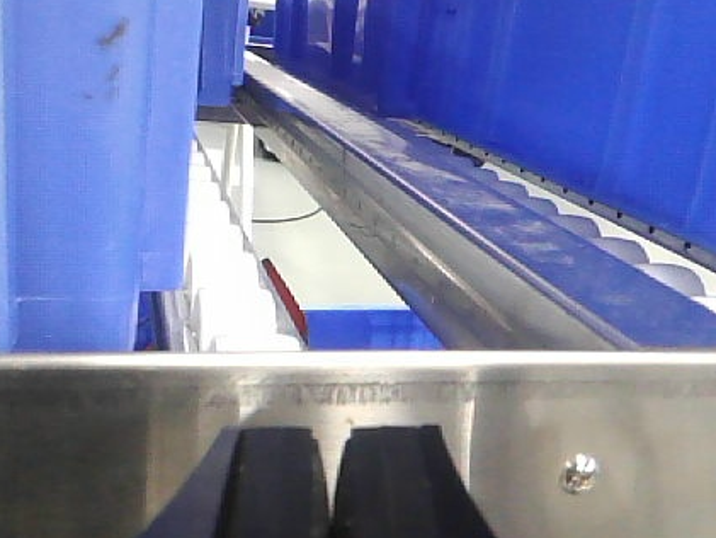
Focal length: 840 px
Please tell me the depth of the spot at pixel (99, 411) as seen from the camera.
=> Roughly 16.5 cm
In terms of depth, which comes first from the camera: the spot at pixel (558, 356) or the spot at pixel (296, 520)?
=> The spot at pixel (296, 520)
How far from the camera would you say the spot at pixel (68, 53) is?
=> Roughly 17.7 cm
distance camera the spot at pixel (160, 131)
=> Roughly 19.6 cm
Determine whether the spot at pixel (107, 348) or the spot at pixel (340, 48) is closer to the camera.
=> The spot at pixel (107, 348)
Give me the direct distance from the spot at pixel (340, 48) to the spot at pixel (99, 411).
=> Roughly 58.1 cm
